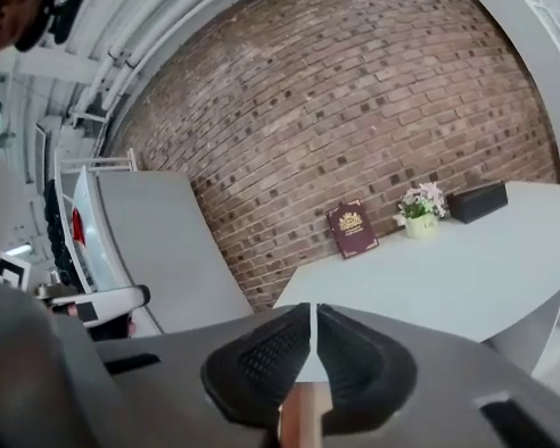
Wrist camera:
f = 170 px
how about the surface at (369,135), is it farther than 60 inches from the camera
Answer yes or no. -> no
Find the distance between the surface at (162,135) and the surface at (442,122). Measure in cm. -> around 167.9 centimeters
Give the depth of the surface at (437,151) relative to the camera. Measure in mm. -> around 516 millimeters
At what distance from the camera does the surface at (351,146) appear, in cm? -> around 66.4 centimeters
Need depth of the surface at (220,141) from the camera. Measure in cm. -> around 89.8 centimeters
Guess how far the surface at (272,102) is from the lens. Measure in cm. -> around 74.6 centimeters
